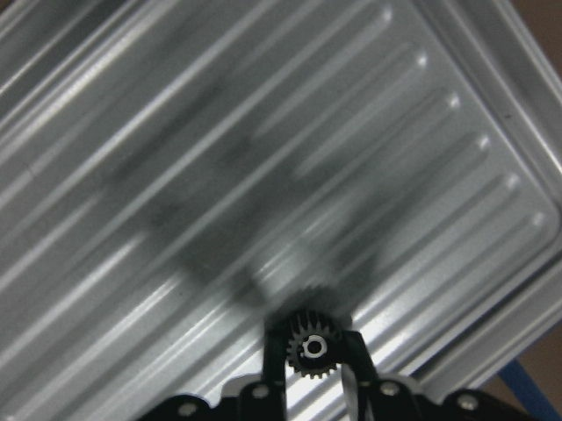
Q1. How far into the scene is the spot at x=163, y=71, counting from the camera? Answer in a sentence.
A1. I'd estimate 0.133 m.

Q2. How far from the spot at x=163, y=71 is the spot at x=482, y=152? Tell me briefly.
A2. Straight line: 0.115 m.

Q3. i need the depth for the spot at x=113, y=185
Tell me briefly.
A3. About 0.138 m.

